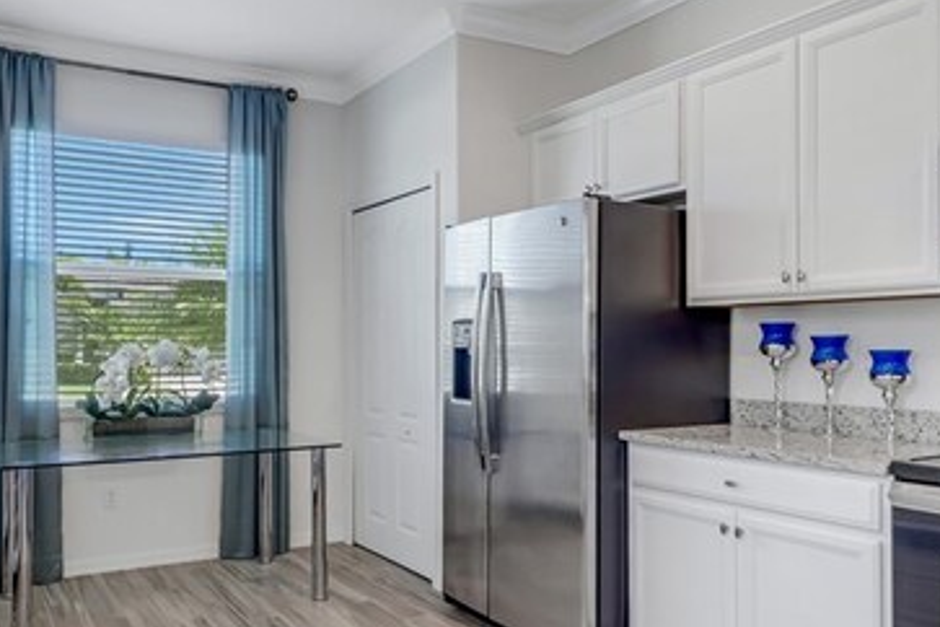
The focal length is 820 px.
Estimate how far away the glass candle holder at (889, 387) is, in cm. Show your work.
Endpoints: (890, 348), (890, 451)
Actual size ≈ 33.6 cm
Size in pixels = 451 − 348 = 103 px
Depth = focal length × actual size ÷ size in pixels = 820 × 33.6 ÷ 103 = 267.5 cm
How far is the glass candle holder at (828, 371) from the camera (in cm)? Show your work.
Endpoints: (830, 333), (830, 443)
Actual size ≈ 38.5 cm
Size in pixels = 443 − 333 = 110 px
Depth = focal length × actual size ÷ size in pixels = 820 × 38.5 ÷ 110 = 287.0 cm
